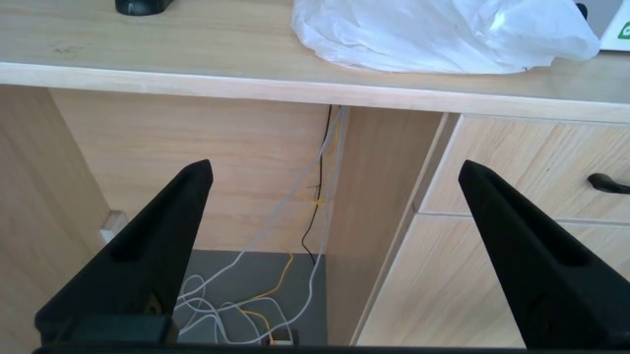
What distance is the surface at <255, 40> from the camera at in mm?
Roughly 324 millimeters.

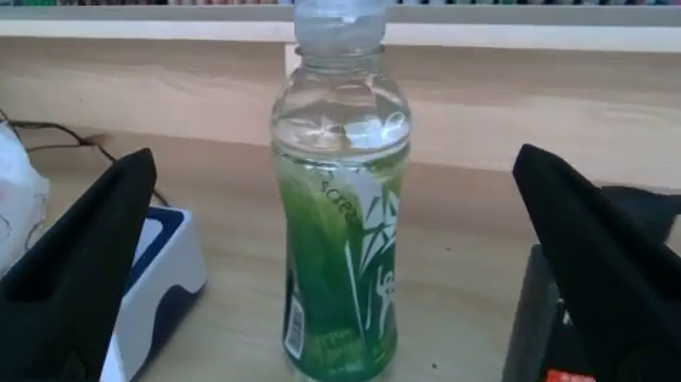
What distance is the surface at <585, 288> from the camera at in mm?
Roughly 98 millimeters.

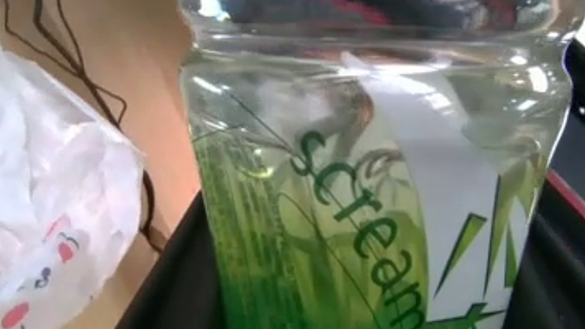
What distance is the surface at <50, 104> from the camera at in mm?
Roughly 366 millimeters.

